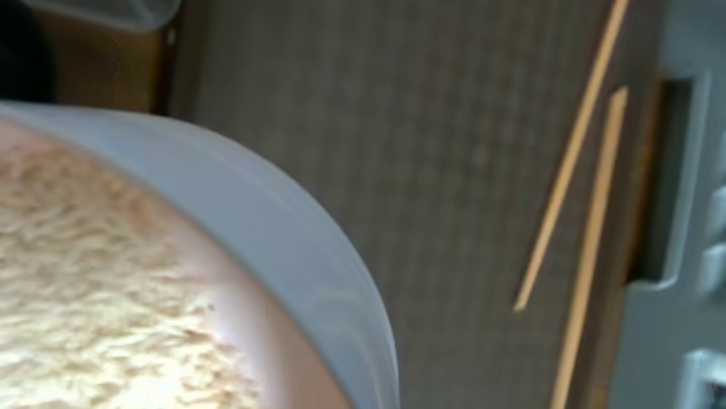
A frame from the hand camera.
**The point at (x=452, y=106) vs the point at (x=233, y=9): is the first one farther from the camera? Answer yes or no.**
Yes

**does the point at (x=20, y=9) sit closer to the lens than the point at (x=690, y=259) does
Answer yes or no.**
Yes

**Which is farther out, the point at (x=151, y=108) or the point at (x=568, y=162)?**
The point at (x=568, y=162)

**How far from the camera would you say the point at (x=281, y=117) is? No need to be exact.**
28 centimetres

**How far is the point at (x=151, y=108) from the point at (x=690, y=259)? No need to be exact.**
34 centimetres

